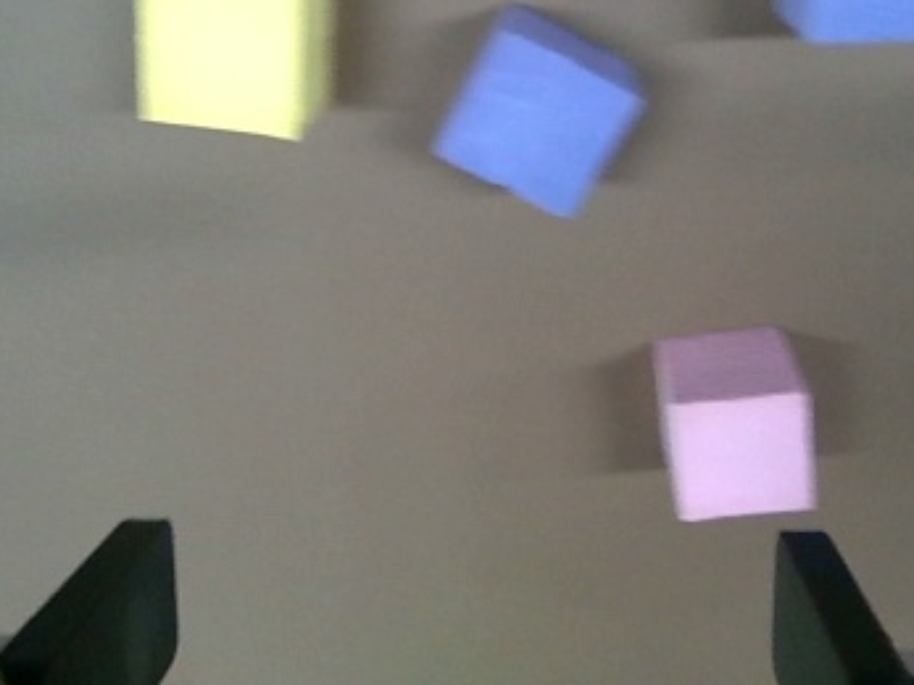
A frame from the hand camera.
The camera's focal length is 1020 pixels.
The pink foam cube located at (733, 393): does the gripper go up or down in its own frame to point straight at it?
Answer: The gripper should go down.
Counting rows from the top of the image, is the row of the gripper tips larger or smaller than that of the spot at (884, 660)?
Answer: The row number is smaller for the gripper tips.
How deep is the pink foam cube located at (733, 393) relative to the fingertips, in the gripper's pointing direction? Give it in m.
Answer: Around 0.286 meters to go.
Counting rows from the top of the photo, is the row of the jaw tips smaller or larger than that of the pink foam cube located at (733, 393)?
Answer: The row number is larger for the jaw tips.
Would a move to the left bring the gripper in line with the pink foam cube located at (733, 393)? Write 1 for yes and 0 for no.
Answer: 0
